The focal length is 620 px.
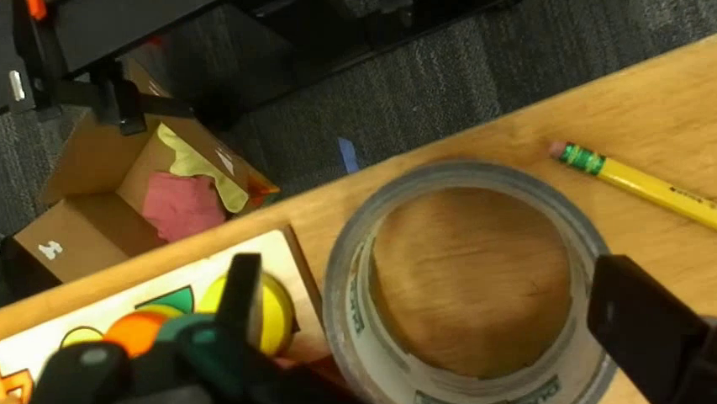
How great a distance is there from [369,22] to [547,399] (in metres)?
0.924

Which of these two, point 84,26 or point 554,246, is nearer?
point 554,246

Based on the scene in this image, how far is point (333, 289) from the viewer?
19.8cm

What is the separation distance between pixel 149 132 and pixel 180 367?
3.652ft

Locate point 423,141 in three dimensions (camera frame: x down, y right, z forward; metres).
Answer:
(-0.107, 0.113, 1.101)

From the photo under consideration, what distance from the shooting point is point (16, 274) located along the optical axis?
4.042 feet

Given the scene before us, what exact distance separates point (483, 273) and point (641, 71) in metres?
0.090

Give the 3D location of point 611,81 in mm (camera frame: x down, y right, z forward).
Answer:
(-42, 88, 223)

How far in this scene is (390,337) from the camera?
0.796 feet

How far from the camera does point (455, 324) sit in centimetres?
24.2

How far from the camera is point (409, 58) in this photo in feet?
3.583

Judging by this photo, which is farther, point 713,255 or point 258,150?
point 258,150

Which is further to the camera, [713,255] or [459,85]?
[459,85]

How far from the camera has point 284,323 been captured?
23.2 cm

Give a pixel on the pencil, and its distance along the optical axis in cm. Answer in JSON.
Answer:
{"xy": [714, 215], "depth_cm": 21.4}

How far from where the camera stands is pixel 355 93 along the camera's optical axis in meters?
1.118

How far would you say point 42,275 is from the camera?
4.004ft

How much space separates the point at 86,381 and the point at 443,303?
16.3 cm
